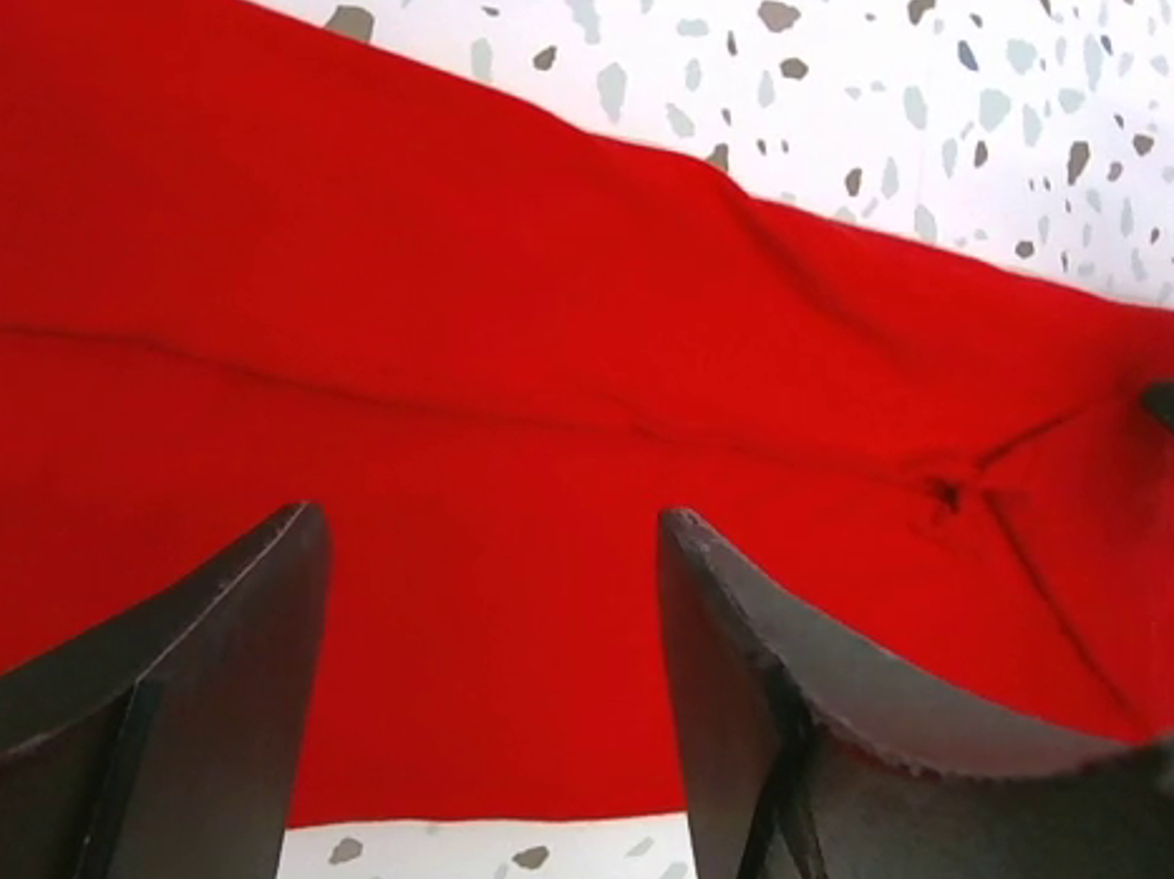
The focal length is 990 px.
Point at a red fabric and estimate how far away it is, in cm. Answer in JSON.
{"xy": [265, 263], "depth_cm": 27.4}
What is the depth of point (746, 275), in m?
0.361
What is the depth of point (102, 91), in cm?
25.0
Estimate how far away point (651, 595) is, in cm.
34.4
